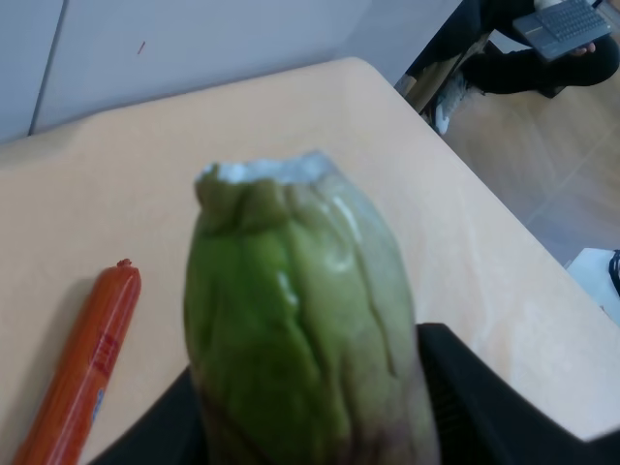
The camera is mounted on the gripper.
Compared with the point at column 497, row 337, is the point at column 237, row 365 farther from the camera? True or false? Answer: False
Need the farther of the point at column 132, row 265 and the point at column 600, row 232 from the camera. Answer: The point at column 600, row 232
How far does the point at column 501, row 109 lie from the point of view of this shot, in centimeters? A rough figure will do. Write numbers in words. Answer: Two hundred fifty-four centimetres
Report the depth value at the point at column 43, row 329. Answer in centimeters. A rough figure will do. Write numbers in words. Answer: Thirty-three centimetres
Distance of the point at column 237, row 365 relative to the point at column 132, row 265, in centimeters? A rough figure will do. Write numbers in words. Answer: Thirty-three centimetres
